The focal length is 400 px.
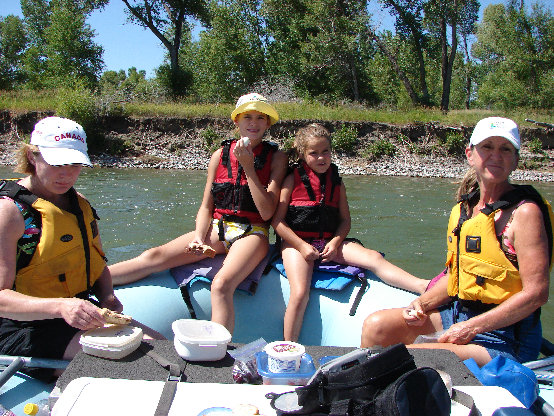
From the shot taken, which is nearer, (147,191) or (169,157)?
(147,191)

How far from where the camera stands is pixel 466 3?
19234 mm

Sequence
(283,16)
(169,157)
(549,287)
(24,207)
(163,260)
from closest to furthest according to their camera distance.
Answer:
(24,207), (163,260), (549,287), (169,157), (283,16)

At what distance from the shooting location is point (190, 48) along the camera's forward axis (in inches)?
1051

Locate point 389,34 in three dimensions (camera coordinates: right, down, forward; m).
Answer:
(7.34, -11.28, 26.05)

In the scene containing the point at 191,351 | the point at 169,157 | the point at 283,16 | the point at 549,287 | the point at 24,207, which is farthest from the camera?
the point at 283,16

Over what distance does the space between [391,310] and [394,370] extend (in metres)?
0.91

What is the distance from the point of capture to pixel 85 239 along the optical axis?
5.65ft

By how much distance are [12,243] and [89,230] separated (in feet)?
1.19

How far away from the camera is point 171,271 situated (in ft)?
7.70

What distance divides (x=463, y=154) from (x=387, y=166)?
317 centimetres

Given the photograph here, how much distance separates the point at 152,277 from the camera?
2293 mm

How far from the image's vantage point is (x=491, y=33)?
25.5 meters

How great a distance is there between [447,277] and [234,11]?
2285cm

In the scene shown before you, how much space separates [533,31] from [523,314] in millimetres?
26050

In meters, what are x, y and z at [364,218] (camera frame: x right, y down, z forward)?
(1.37, 0.16, 6.26)

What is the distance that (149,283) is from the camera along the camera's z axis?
2.23 metres

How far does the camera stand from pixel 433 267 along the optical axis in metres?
3.99

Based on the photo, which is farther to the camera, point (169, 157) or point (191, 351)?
point (169, 157)

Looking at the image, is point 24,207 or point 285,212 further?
point 285,212

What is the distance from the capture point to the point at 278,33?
843 inches

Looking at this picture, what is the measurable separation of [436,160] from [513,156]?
12507 mm

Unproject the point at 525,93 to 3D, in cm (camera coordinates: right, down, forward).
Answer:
(1358, -624, 2189)
